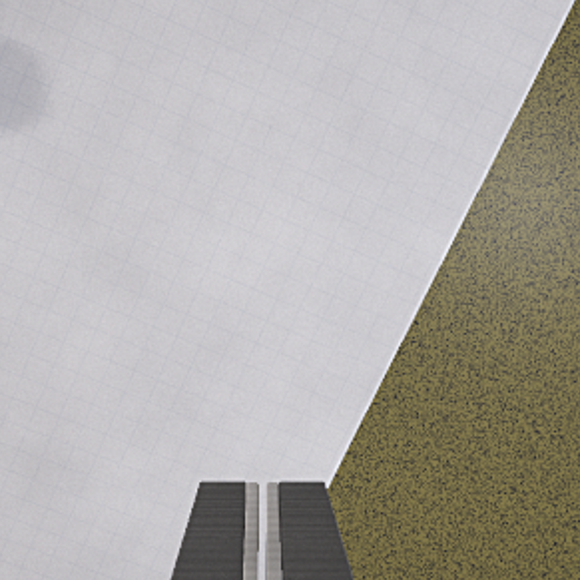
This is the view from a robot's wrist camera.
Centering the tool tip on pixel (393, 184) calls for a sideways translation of 2.1 in to the right.
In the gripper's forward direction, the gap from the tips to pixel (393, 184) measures 8.1 in.
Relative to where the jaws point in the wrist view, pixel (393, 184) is 0.4 in up.
